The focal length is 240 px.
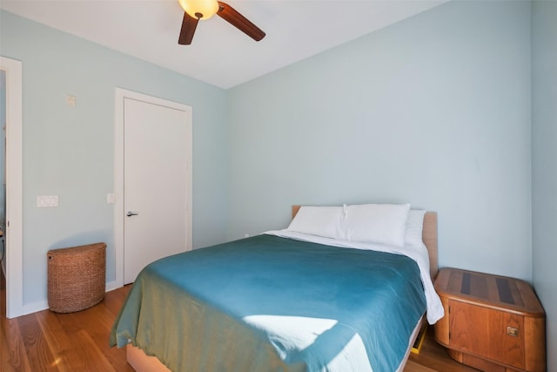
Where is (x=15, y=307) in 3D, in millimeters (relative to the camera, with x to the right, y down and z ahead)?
(-2302, 1065, 2139)

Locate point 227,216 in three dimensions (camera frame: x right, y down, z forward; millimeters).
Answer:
(-814, 487, 3912)

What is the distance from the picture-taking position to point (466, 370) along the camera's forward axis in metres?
1.51

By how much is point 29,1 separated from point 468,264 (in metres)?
4.14

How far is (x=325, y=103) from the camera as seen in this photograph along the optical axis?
280 cm

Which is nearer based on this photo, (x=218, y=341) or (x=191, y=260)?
(x=218, y=341)

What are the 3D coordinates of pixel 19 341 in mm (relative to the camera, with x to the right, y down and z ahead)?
(-1896, 1141, 1791)

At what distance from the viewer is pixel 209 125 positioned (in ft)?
12.2

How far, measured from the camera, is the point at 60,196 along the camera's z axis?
7.88ft

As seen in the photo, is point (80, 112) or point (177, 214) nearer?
point (80, 112)

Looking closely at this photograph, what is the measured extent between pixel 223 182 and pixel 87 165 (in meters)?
1.77

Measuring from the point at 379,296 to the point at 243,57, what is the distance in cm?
285

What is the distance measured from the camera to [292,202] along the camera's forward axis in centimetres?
311

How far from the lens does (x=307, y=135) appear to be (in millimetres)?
2955

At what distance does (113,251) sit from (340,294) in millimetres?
2690

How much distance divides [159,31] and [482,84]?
289 cm

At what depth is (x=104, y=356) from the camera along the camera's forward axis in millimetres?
1633

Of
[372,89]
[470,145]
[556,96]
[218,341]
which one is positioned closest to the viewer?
[218,341]

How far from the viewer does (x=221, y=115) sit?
3.90m

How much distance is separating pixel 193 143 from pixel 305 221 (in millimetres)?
2042

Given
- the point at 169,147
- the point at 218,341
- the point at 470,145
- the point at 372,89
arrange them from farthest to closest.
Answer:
the point at 169,147
the point at 372,89
the point at 470,145
the point at 218,341

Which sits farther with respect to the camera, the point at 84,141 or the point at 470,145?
the point at 84,141

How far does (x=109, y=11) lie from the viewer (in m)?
2.12
